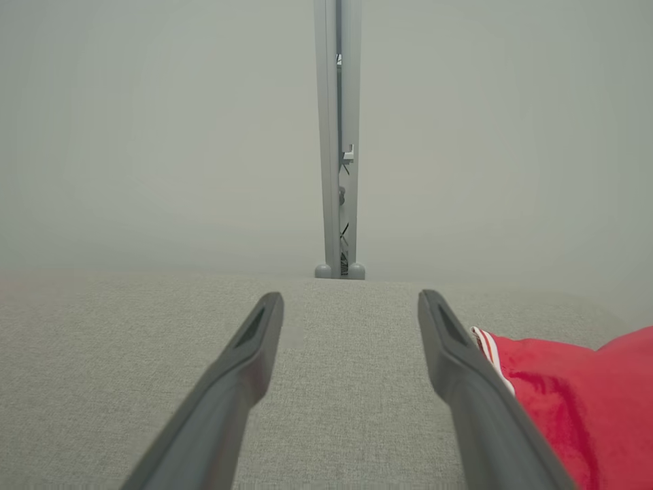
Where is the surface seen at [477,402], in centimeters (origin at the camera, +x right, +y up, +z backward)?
(3.1, -3.2, -6.5)

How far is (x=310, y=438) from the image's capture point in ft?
0.789

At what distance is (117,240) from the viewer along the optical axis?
80.0cm

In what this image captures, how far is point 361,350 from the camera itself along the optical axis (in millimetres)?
327

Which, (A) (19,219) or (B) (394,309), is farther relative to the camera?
(A) (19,219)

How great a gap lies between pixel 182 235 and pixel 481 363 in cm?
79.6

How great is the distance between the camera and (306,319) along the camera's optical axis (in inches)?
14.78

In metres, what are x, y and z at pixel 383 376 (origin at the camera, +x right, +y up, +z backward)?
(0.051, -0.119, -0.293)

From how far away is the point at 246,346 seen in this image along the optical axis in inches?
3.39

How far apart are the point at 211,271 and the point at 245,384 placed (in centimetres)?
76.9

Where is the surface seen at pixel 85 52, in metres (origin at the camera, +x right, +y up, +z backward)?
(-0.449, 0.358, -0.661)

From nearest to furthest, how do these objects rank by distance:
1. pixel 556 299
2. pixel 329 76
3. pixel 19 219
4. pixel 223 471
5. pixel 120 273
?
pixel 223 471, pixel 556 299, pixel 120 273, pixel 329 76, pixel 19 219

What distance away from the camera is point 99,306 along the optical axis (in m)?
0.417

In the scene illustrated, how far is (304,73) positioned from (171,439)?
0.676 meters

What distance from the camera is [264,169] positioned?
2.325 ft

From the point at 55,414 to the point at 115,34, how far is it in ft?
2.176

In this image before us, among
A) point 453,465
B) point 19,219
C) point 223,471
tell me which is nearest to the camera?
point 223,471

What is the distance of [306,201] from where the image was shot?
0.726 metres

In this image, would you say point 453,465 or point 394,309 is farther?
point 394,309

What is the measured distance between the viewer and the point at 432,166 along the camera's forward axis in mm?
669

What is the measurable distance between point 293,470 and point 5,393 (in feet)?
0.887

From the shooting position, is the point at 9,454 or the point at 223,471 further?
the point at 9,454

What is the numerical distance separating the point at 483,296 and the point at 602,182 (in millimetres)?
437
